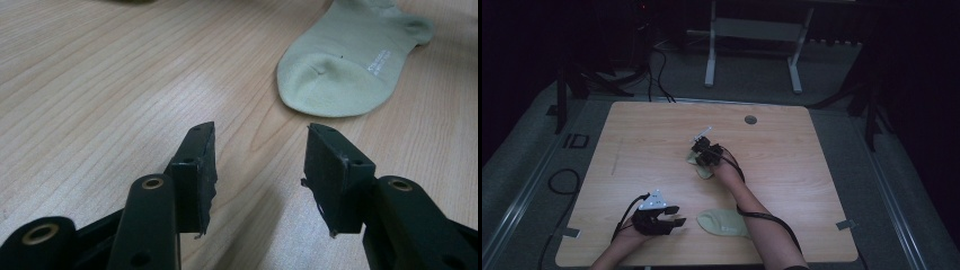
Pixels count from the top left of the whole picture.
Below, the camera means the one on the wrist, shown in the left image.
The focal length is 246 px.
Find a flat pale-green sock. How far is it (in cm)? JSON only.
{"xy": [352, 68], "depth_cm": 16.0}
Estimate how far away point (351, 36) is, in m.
0.199
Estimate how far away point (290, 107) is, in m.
0.150
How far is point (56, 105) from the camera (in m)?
0.122
